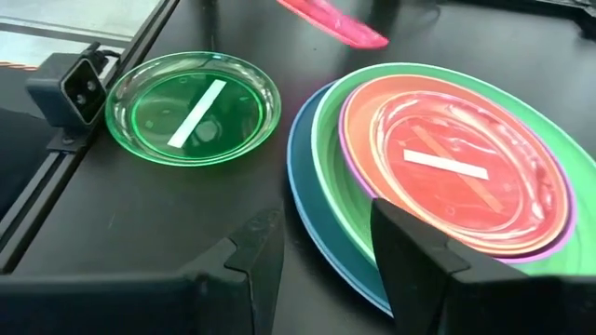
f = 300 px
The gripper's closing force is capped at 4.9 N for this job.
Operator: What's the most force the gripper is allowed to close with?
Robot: 4.9 N
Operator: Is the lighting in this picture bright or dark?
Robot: Bright
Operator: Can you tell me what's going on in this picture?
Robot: A dark gripper is positioned over a table holding a green plate with a pale strip on it and a stack of colourful plates, with something pink near the top.
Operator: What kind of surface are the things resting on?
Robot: They are resting on a dark, slightly shiny tabletop.
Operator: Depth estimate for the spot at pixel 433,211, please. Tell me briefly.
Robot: 21.4 centimeters.
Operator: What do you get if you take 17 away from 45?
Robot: 28
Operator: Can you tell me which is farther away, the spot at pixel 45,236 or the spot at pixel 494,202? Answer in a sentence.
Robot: The spot at pixel 494,202, it's more distant.
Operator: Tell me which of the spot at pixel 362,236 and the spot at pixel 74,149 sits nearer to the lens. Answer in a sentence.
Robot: The nearer one is the spot at pixel 362,236.
